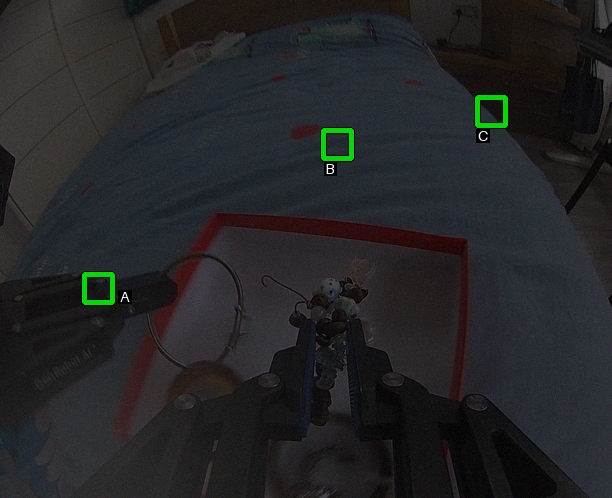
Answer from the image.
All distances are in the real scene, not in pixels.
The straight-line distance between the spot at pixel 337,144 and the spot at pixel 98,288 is 30 cm.
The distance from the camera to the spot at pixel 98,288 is 13 cm.
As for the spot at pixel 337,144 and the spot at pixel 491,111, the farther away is the spot at pixel 491,111.
